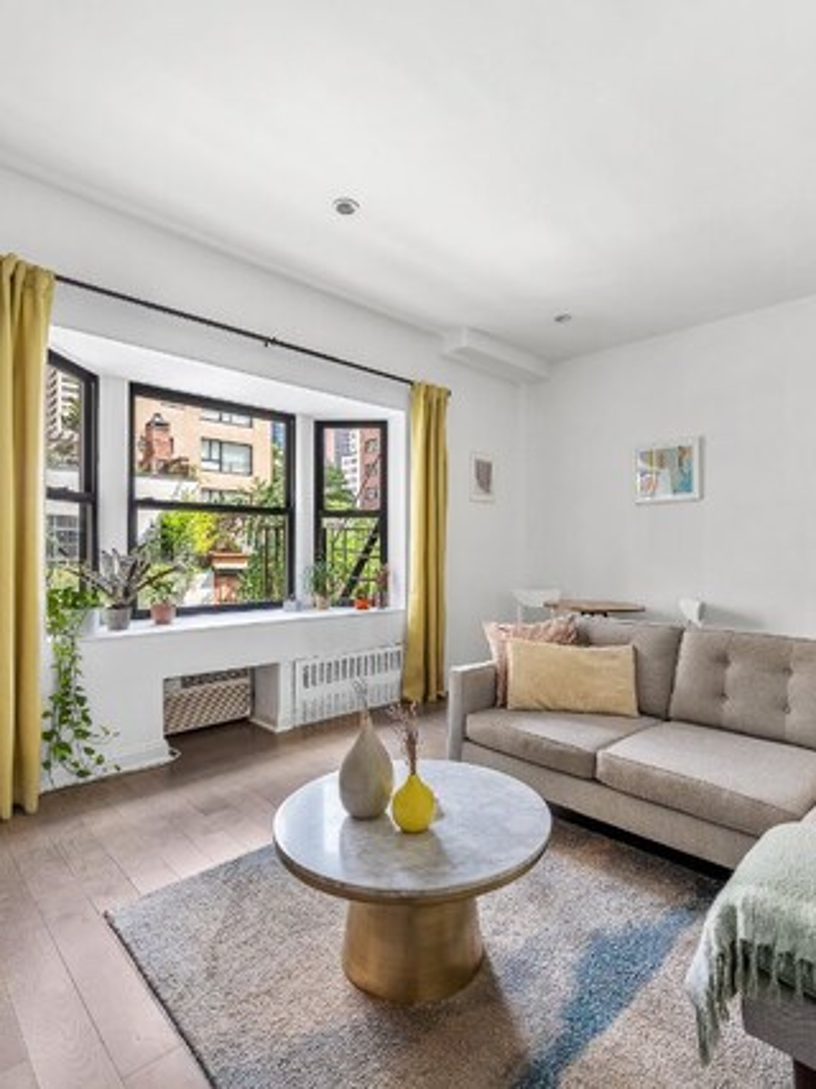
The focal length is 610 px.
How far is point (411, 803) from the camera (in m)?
1.584
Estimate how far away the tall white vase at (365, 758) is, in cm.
163.6
